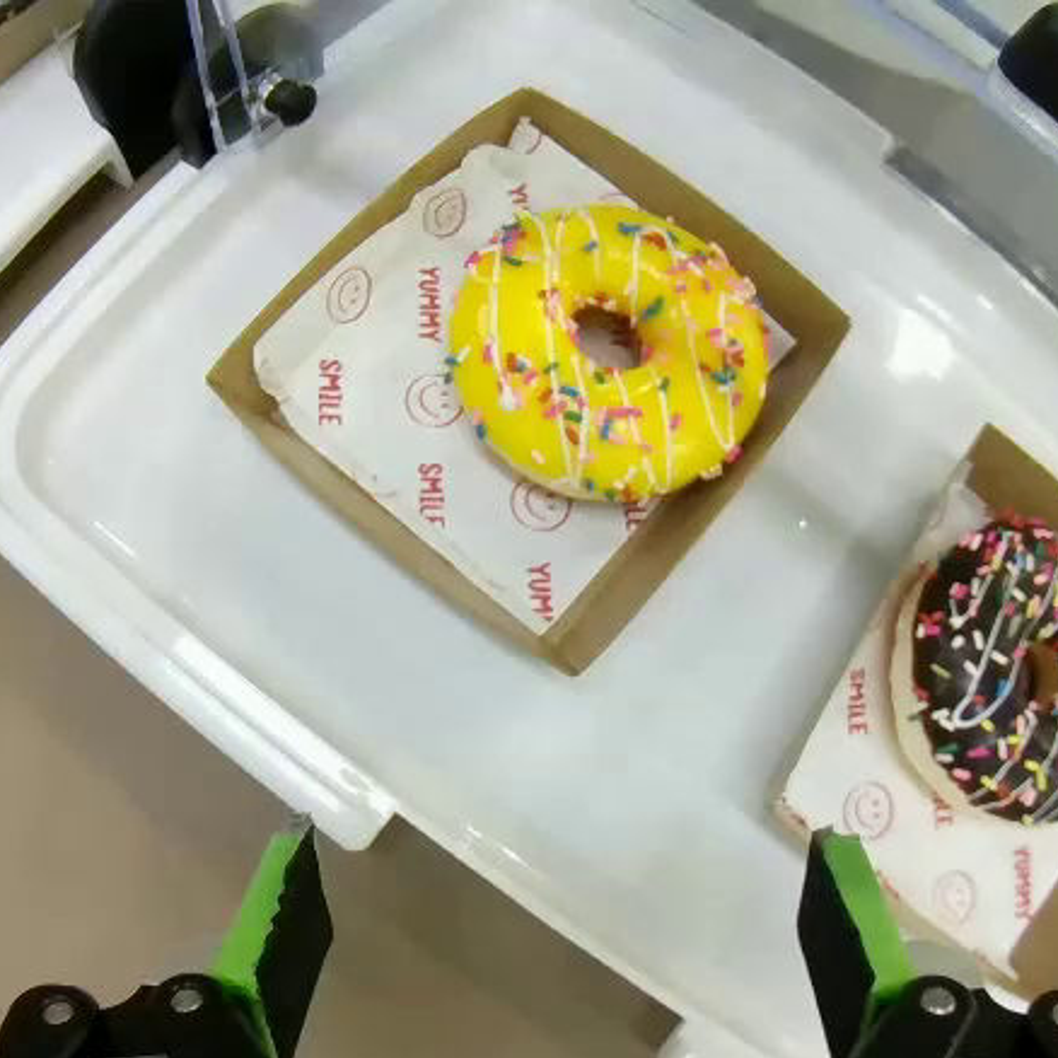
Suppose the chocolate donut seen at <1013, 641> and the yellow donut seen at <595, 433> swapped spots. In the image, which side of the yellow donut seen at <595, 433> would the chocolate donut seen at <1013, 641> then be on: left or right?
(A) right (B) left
(B)
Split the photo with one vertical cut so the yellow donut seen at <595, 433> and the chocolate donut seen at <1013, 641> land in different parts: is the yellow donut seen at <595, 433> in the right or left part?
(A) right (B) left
(B)
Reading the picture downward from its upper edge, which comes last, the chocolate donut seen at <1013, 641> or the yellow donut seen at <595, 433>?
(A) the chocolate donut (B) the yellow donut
(A)
